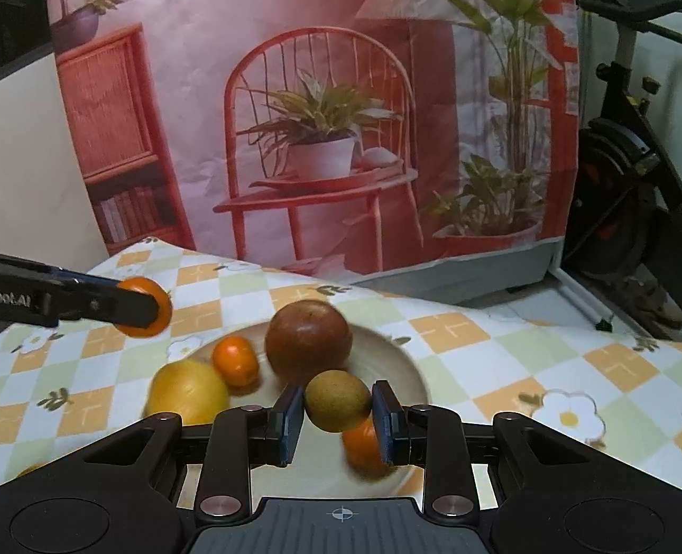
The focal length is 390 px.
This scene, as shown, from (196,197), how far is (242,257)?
17.7cm

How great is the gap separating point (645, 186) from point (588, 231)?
0.26m

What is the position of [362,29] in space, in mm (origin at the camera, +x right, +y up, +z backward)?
(45, 511, -698)

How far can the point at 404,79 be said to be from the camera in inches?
30.36

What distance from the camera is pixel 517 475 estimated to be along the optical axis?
0.07 m

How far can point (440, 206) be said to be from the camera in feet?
3.07

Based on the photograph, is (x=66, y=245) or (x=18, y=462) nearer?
(x=18, y=462)

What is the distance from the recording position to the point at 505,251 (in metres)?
1.04

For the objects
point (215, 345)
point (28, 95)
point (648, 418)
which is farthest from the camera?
point (28, 95)

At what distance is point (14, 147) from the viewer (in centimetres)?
84.5

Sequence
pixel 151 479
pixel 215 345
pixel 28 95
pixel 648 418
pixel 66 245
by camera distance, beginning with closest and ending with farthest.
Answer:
pixel 151 479, pixel 648 418, pixel 215 345, pixel 28 95, pixel 66 245

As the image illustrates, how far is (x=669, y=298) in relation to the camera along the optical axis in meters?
0.91

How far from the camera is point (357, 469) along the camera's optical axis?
0.705ft

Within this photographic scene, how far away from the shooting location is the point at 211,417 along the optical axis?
221 millimetres

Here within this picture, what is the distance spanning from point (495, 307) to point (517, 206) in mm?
322

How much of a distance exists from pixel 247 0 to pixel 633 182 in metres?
1.00

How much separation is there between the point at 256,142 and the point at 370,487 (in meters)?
0.72

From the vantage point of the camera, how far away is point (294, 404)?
0.12 metres

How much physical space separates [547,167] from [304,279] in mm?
826

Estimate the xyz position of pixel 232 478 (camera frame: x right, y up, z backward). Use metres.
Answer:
(-0.020, -0.037, -0.065)

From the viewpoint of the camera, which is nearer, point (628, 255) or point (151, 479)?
point (151, 479)

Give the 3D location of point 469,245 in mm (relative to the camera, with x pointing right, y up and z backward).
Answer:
(340, 87, -1006)

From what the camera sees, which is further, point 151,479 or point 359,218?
point 359,218
